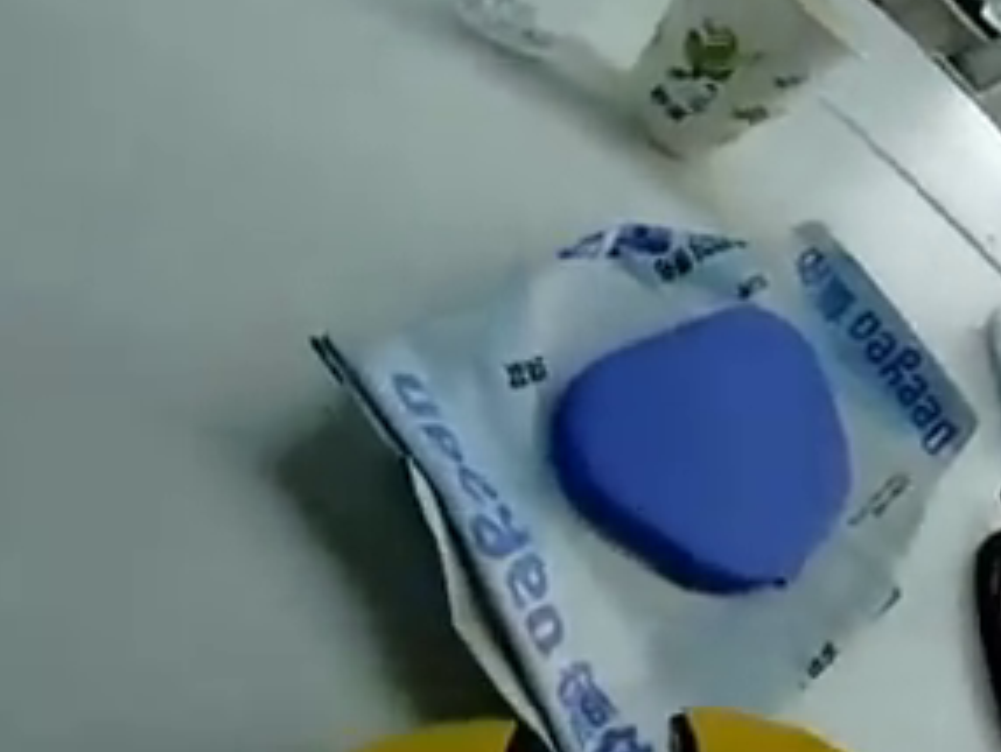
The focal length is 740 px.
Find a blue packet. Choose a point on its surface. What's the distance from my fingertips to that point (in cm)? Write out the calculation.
Where the fingertips would meet: pixel (590, 678), depth ≈ 12.4 cm
Blue packet: pixel (670, 459), depth ≈ 17.4 cm
Forward = object depth − fingertip depth = 17.4 − 12.4 = 5.0 cm
Right of the fingertips ≈ 1.8 cm
Down from the fingertips ≈ -3.5 cm
Straight-line distance = √(forward² + right² + down²) = √(5.0² + 1.8² + (-3.5)²) = 6.4 cm
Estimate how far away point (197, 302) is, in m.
0.135
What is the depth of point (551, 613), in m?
0.128
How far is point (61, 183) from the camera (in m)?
0.125
